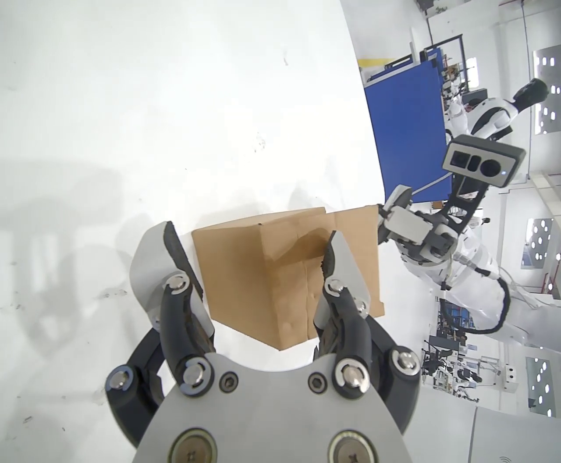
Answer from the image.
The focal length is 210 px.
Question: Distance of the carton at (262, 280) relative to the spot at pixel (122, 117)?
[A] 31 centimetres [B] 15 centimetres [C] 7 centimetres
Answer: [B]

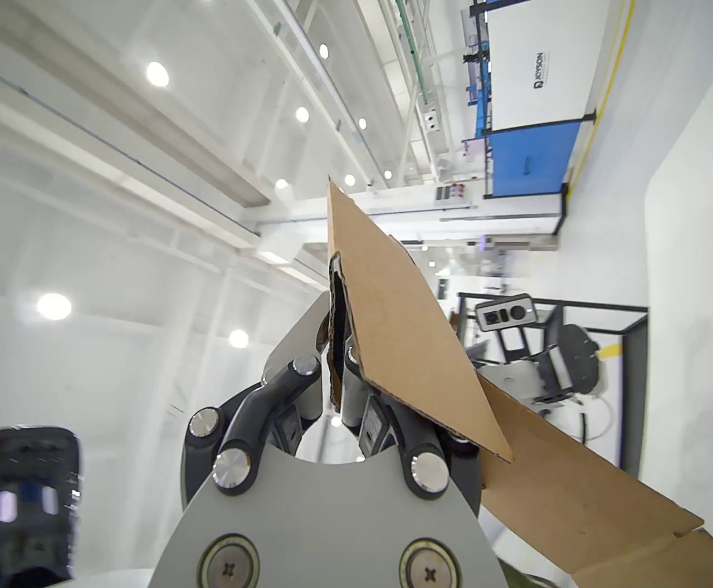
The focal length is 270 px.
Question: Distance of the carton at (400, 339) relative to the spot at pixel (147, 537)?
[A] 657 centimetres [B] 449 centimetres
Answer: [B]

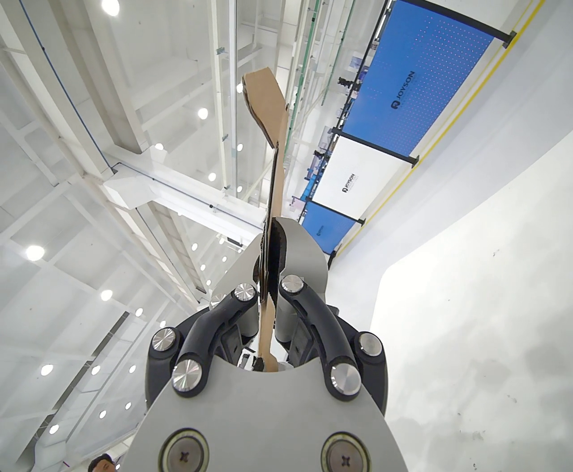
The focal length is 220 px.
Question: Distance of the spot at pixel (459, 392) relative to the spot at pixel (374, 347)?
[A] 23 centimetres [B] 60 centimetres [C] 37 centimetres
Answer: [C]

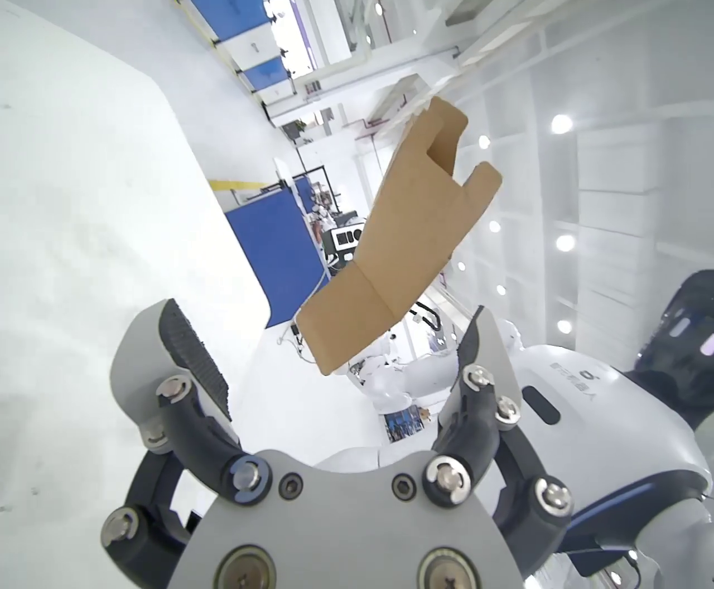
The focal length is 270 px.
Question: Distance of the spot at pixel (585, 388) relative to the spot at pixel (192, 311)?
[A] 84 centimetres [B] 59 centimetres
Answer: [B]

